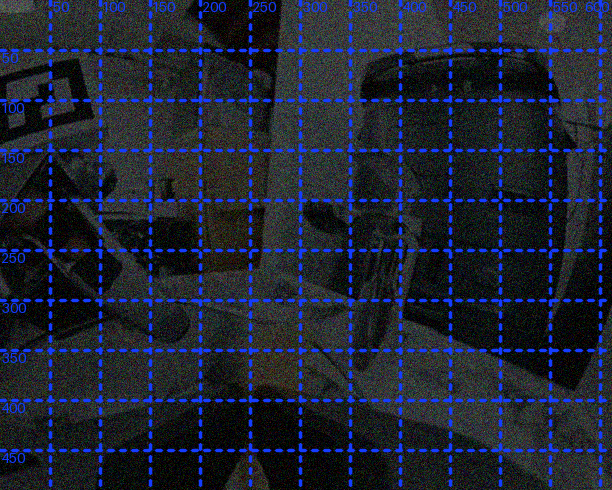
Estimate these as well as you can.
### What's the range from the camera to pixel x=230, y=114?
about 1.575 m

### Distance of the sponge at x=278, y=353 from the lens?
about 0.113 m

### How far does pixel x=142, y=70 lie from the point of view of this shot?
about 2.281 m

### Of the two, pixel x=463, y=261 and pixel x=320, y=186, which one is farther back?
pixel x=320, y=186

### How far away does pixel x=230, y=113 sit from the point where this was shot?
about 1.574 m

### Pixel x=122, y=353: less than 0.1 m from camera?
no

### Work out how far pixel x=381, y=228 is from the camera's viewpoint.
about 0.203 m

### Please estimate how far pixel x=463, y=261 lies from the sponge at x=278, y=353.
about 0.534 m

